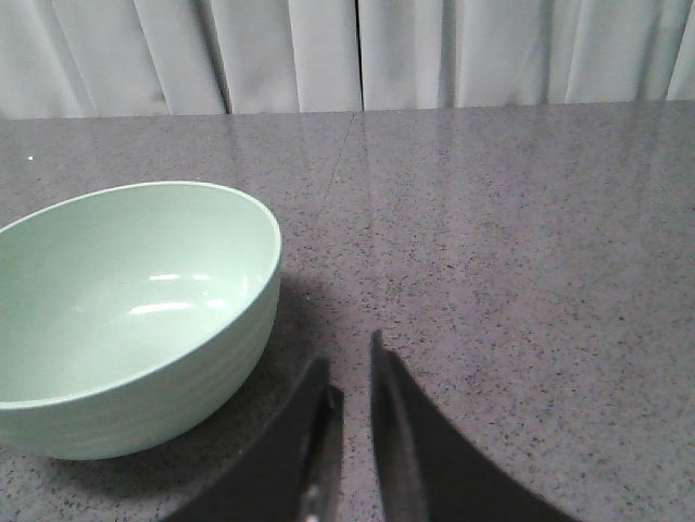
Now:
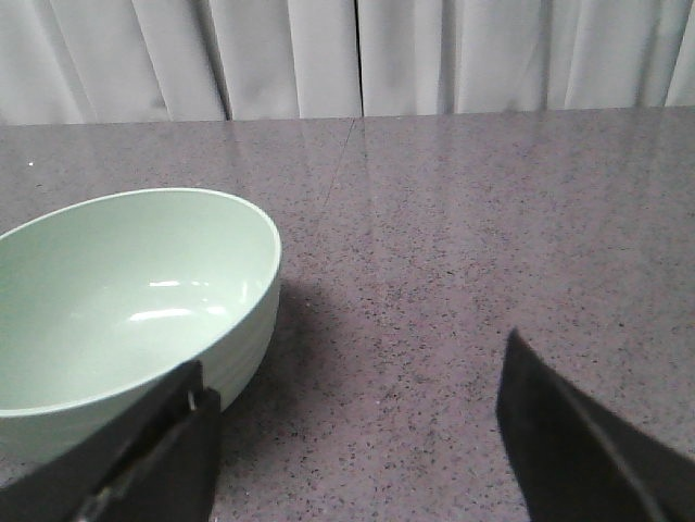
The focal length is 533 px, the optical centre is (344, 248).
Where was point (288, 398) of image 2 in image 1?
[288, 391]
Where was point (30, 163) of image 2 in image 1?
[30, 157]
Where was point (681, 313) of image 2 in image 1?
[681, 307]
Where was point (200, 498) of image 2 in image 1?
on the gripper
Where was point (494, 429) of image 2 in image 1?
[493, 422]
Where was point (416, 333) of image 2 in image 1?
[416, 326]
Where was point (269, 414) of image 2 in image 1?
[270, 408]
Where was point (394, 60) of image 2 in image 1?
[395, 53]
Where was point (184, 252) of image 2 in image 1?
[184, 246]
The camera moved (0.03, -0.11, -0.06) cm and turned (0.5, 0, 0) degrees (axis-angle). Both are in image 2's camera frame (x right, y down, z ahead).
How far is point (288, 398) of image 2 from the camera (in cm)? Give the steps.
Same point in image 1: (288, 391)
Lens distortion: small
With the camera's turn undone = (288, 391) rotated by (-0.5, 0, 0) degrees = (288, 396)
Shift in y = 396 - 398 = -2 px, too small to triangulate
Depth by eye ≈ 33.8 cm
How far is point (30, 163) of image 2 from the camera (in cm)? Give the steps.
Same point in image 1: (30, 157)
Lens distortion: small
With the camera's turn undone = (30, 157) rotated by (-0.5, 0, 0) degrees = (30, 162)
Shift in y = 162 - 163 = -1 px, too small to triangulate
Depth by eye ≈ 70.1 cm
